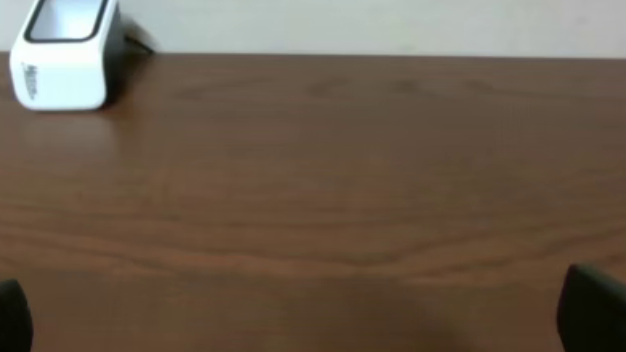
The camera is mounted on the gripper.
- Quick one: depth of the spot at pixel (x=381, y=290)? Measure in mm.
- 320 millimetres
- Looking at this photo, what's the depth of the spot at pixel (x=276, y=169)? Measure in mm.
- 416 millimetres
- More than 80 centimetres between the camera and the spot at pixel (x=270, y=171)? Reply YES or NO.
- NO
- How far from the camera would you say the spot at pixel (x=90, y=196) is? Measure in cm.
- 38.5 centimetres
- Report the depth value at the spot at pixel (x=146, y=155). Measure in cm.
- 43.1 centimetres
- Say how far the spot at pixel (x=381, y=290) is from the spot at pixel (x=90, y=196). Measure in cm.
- 22.3 centimetres
